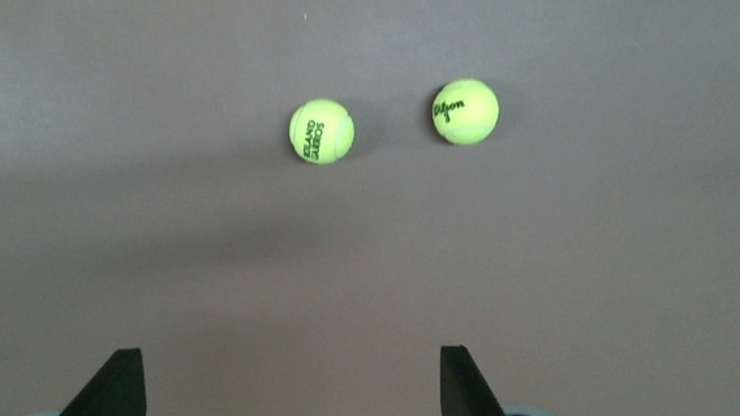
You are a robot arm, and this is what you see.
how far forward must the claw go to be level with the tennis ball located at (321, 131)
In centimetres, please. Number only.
35.2
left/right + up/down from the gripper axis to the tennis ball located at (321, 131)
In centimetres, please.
right: 0.9, then up: 6.0
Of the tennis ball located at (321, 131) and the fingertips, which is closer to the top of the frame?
the tennis ball located at (321, 131)
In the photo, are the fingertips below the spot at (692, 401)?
no
